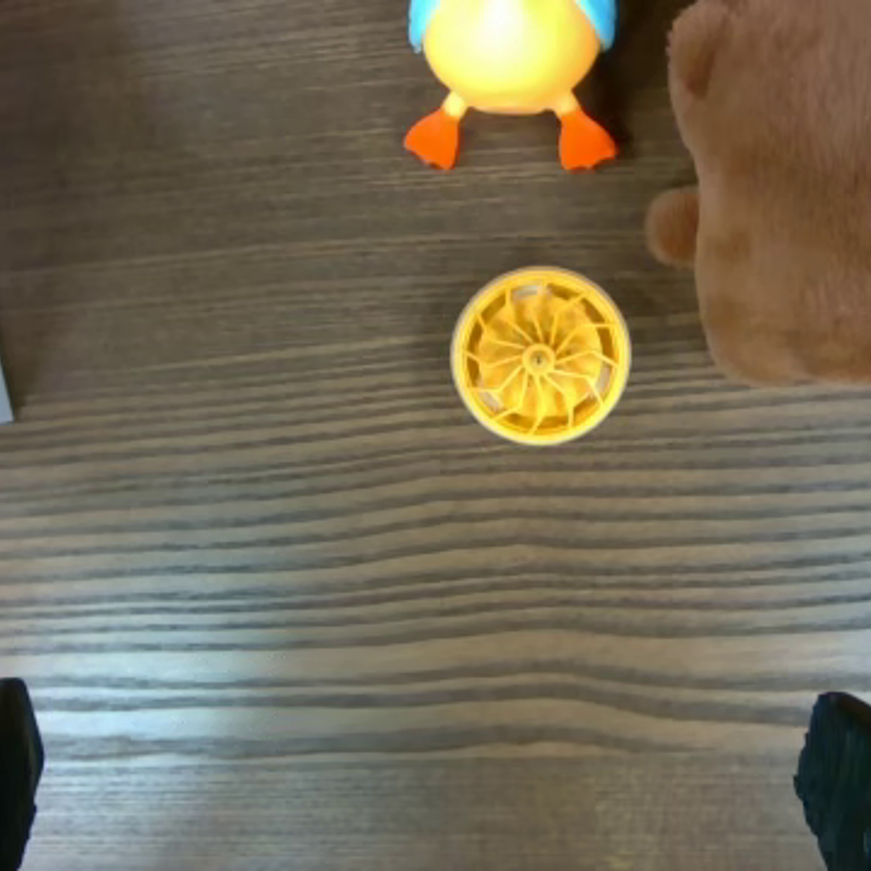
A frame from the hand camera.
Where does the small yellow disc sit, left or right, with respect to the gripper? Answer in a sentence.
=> The small yellow disc lies to the gripper's right.
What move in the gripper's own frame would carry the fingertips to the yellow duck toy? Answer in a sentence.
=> Measured from the fingertips in the gripper frame, the yellow duck toy lies 20 millimeters right, 77 millimeters up and 149 millimeters forward.
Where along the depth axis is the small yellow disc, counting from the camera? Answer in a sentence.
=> Looking through the camera, the small yellow disc is about 225 millimeters away.
